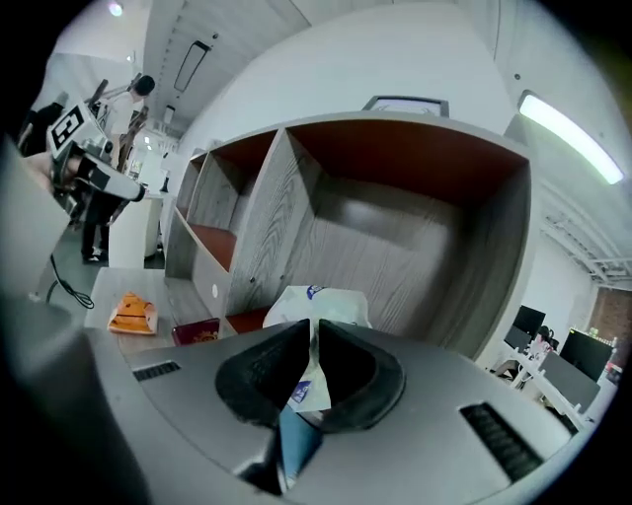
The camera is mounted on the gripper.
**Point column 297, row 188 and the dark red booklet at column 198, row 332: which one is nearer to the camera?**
point column 297, row 188

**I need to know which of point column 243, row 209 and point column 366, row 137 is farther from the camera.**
point column 243, row 209

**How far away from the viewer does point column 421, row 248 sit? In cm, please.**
18.4 cm

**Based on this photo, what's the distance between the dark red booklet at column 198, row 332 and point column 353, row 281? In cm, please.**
46.3 cm

